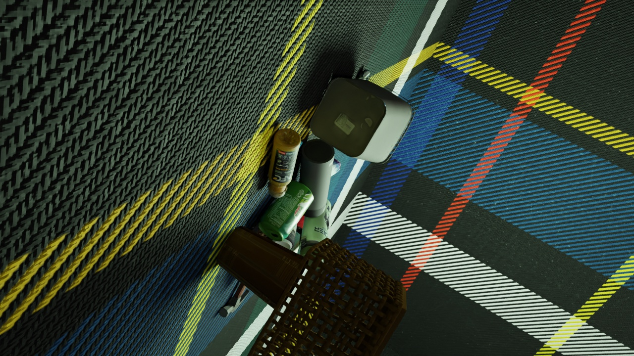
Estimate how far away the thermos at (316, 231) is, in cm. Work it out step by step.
Opposite edges: (328, 200), (301, 255)
Real size across the line of sight ≈ 17.4 cm
Size in the image = √((328 - 301)² + (255 - 200)²) = 61 px
Focal length ≈ 450 px
Distance = focal length · real size / size in the image = 450 · 17.4 / 61 = 128.4 cm
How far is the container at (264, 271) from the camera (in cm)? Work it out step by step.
Opposite edges: (224, 242), (290, 284)
Real size across the line of sight ≈ 17.2 cm
Size in the image = √((290 - 224)² + (284 - 242)²) = 78 px
Distance = focal length · real size / size in the image = 450 · 17.2 / 78 = 99.2 cm
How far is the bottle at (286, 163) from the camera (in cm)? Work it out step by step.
Opposite edges: (290, 128), (273, 197)
Real size across the line of sight ≈ 14.9 cm
Size in the image = √((290 - 273)² + (197 - 128)²) = 71 px
Distance = focal length · real size / size in the image = 450 · 14.9 / 71 = 94.4 cm
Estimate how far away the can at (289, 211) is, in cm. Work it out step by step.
Opposite edges: (305, 185), (267, 236)
Real size across the line of sight ≈ 16.2 cm
Size in the image = √((305 - 267)² + (236 - 185)²) = 64 px
Distance = focal length · real size / size in the image = 450 · 16.2 / 64 = 113.9 cm
